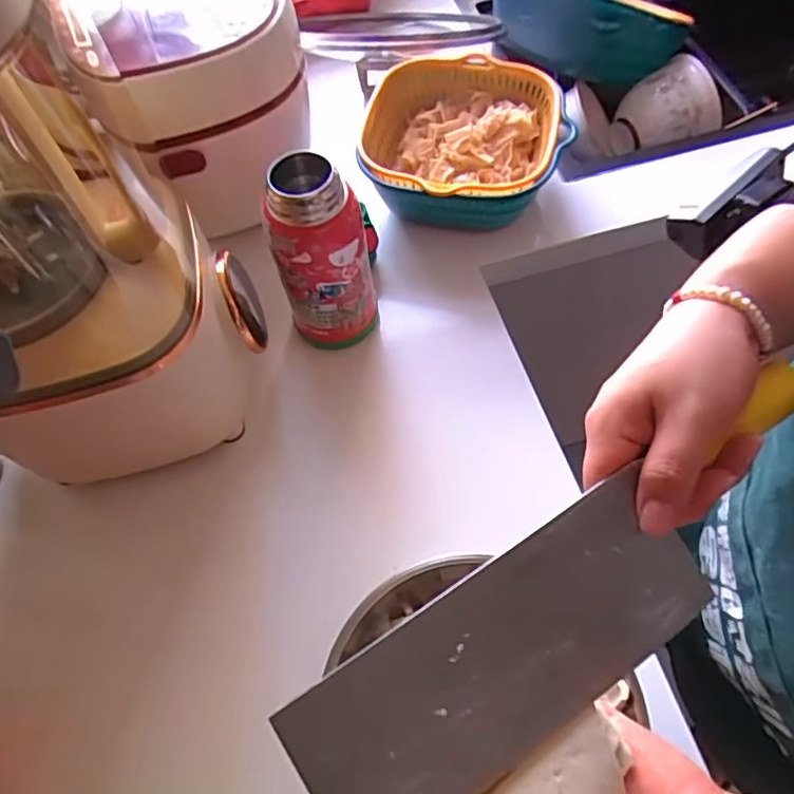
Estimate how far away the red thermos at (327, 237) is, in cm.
52.3
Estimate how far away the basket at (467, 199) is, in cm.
65.3
